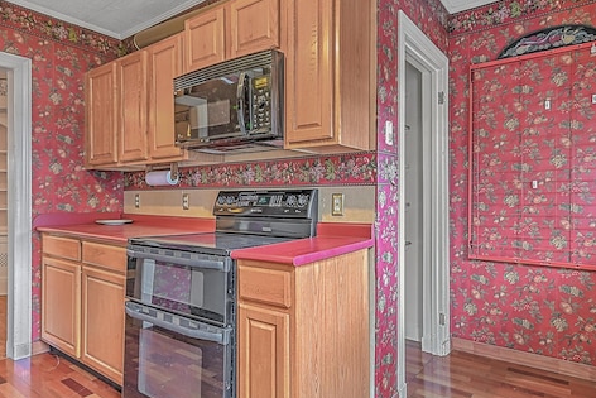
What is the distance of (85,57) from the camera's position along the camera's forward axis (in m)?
3.40

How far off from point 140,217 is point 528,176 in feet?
9.85

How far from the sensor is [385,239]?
2094 mm

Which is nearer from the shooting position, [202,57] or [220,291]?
[220,291]

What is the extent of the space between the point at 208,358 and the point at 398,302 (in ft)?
3.57

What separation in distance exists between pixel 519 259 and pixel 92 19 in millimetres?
3703

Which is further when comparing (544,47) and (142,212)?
(142,212)

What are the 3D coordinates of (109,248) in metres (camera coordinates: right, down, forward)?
(-1.09, 0.29, 2.37)

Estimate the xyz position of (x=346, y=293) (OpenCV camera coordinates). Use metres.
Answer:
(0.22, 0.43, 1.81)

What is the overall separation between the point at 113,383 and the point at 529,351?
2.67 meters

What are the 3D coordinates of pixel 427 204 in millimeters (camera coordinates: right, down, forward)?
(962, 38, 2948)

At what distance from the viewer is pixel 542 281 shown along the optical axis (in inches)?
102

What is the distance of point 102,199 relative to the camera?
139 inches

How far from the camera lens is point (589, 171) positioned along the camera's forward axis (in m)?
2.41

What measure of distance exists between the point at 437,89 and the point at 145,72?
6.81 ft

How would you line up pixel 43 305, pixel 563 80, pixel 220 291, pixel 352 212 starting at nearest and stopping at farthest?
pixel 220 291 < pixel 352 212 < pixel 563 80 < pixel 43 305

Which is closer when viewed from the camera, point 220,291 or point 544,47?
point 220,291

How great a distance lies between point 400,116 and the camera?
2254mm

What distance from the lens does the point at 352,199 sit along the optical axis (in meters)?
2.08

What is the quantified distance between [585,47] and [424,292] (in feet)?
6.27

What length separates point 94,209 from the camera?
347cm

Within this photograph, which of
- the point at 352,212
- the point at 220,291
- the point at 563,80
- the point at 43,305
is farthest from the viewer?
the point at 43,305

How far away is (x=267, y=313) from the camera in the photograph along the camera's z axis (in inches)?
62.0
